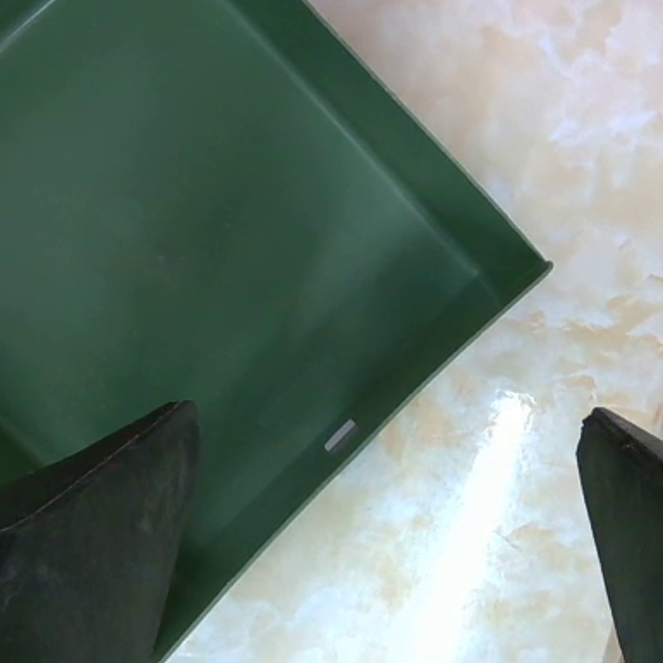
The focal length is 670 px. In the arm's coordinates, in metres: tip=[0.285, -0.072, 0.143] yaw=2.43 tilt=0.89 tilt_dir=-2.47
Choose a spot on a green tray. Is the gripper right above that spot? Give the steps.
Green tray: at (121, 188)
Going straight down, the gripper lands at: (320, 385)
Gap right in the image ≈ -0.076 m
Gap up in the image ≈ 0.078 m
Image right, in the arm's axes = (cos(yaw), sin(yaw)) = (cos(2.43), sin(2.43)) = (-0.757, 0.653)
Image up, in the arm's axes = (-sin(yaw), cos(yaw)) = (-0.653, -0.757)
Move = gap right * image right + gap up * image up = -0.076 * (-0.757, 0.653) + 0.078 * (-0.653, -0.757) = (0.007, -0.109) m
Target = tip + move = (0.285, -0.072) + (0.007, -0.109) = (0.292, -0.181) m
Length of the move = sqrt(0.007^2 + (-0.109)^2) = 0.109 m
Lined up (within 0.02 m)? 0.109 >= 0.02, so no
